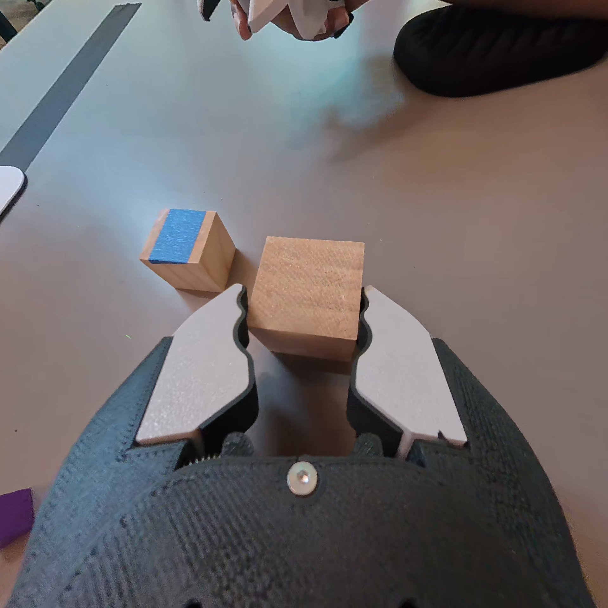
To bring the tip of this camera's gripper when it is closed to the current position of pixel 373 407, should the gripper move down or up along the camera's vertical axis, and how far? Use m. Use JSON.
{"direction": "down", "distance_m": 0.036}

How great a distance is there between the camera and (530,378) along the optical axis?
0.141m

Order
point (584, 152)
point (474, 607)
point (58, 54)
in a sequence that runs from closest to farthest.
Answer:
point (474, 607), point (584, 152), point (58, 54)

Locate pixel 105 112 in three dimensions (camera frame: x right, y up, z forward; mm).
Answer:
(-222, 215, 286)

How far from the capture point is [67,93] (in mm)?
309

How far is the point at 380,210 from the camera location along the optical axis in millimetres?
197

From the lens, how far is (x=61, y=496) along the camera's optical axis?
50 millimetres

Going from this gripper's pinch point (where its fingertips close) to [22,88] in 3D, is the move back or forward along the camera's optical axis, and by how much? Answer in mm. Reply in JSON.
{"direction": "forward", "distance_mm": 180}

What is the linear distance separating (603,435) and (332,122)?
291 mm

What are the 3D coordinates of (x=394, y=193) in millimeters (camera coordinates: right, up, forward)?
(71, 87, 202)

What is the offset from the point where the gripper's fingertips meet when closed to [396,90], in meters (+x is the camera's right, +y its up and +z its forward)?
(0.092, 0.204, 0.109)

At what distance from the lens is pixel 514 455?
0.189ft

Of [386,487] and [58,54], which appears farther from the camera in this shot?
[58,54]

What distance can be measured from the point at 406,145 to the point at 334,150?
6.2cm

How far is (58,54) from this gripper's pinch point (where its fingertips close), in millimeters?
522

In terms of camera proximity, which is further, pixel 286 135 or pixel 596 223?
pixel 286 135

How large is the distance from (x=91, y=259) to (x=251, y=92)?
23.4cm

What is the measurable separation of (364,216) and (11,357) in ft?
0.886

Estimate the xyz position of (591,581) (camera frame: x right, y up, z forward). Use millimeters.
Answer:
(121, -117, 108)

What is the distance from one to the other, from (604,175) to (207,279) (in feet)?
0.971

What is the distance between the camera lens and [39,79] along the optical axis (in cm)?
33.1

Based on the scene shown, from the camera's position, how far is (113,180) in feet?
0.786

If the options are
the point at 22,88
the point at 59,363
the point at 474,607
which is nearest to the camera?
the point at 474,607

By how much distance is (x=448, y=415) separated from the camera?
6.6 cm

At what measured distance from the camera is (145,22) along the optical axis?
36.9 centimetres

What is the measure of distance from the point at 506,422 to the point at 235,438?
0.067m
